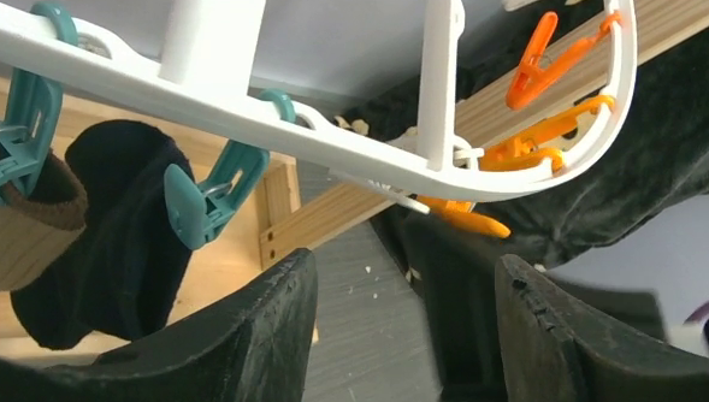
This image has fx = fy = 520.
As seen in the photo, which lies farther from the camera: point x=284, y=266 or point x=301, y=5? The farther one is point x=301, y=5.
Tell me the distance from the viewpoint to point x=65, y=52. Looks like 13.1 cm.
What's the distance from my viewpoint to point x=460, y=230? About 23.0 cm.
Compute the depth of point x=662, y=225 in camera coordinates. That's 74.2 cm.
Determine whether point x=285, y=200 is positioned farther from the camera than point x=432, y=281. Yep.
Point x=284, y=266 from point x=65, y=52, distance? Around 7.3 cm.
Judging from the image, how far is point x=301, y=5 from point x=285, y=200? I'd say 24.3 cm.
